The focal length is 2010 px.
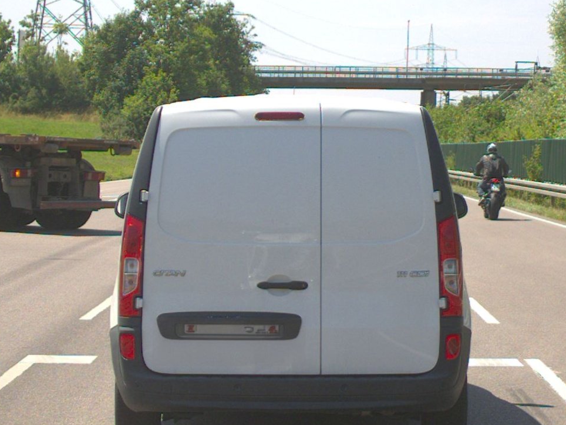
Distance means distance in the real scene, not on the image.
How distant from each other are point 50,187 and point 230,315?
26374mm

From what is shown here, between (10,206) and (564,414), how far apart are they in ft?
82.3

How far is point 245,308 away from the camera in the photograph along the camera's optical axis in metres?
9.36

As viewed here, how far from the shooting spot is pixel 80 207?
34912mm

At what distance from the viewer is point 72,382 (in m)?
13.0

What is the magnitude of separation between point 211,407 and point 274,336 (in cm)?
44

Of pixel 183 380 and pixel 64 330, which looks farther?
pixel 64 330

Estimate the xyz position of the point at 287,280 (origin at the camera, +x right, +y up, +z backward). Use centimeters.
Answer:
(2, -31, -932)

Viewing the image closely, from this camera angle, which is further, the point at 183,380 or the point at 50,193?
the point at 50,193

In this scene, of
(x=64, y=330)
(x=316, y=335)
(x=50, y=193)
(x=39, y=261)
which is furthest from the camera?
(x=50, y=193)

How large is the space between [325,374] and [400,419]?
0.40 metres

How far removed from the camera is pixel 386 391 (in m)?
9.28

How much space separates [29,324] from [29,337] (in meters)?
1.25

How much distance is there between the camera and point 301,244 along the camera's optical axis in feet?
30.6

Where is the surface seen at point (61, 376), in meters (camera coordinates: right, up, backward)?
(-1.48, -1.08, -13.48)

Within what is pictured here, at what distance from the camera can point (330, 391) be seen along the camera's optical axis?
9.27 metres

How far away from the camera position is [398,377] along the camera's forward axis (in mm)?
9380

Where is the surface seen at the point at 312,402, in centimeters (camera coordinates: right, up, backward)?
(13, -87, -933)

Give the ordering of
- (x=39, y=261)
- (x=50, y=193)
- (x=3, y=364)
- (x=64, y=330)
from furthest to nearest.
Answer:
(x=50, y=193) → (x=39, y=261) → (x=64, y=330) → (x=3, y=364)

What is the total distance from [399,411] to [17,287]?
12636mm

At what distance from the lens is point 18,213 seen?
3543cm

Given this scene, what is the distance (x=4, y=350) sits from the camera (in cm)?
1494

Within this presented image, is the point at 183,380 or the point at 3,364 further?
the point at 3,364
